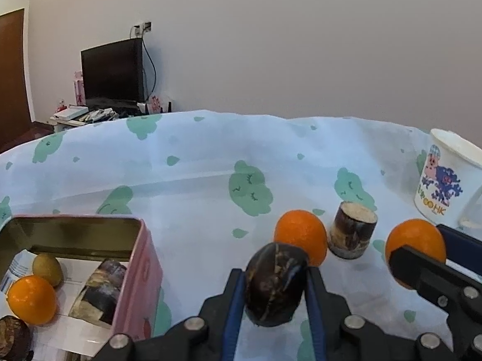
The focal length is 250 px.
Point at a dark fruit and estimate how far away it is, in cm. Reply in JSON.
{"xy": [276, 288], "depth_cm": 10.5}
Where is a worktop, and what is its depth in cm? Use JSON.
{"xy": [199, 185], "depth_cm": 25.2}
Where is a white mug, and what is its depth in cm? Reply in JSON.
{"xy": [454, 181], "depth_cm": 22.3}
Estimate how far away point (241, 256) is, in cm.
19.5
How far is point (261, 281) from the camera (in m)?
0.108
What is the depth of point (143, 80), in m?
1.328
